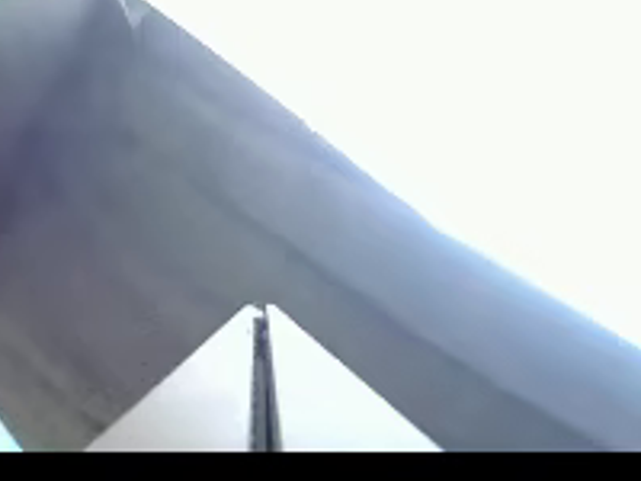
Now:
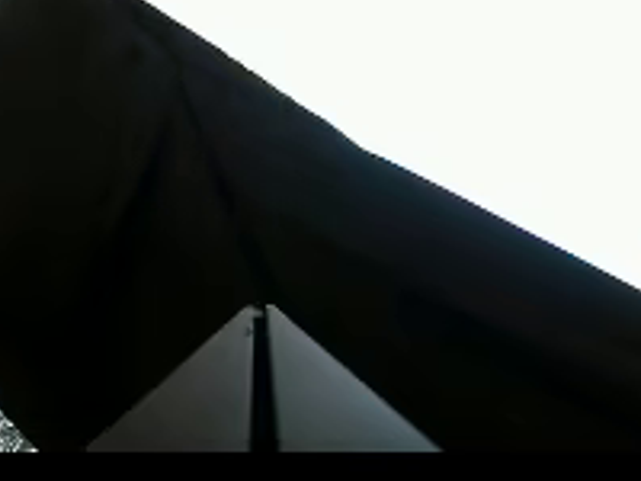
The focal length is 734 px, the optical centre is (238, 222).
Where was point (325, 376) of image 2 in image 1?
on the gripper
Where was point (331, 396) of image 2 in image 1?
on the gripper
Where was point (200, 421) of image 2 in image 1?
on the gripper
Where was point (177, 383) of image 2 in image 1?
on the gripper
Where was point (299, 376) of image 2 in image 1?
on the gripper
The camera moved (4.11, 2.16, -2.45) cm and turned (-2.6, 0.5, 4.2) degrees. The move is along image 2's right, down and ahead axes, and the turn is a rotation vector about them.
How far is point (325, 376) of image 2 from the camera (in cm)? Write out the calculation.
Same point in image 1: it moves with the camera, so can't triangulate
Depth ≈ 15.1 cm
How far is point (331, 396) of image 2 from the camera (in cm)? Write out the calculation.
Same point in image 1: it moves with the camera, so can't triangulate
Depth ≈ 14.3 cm
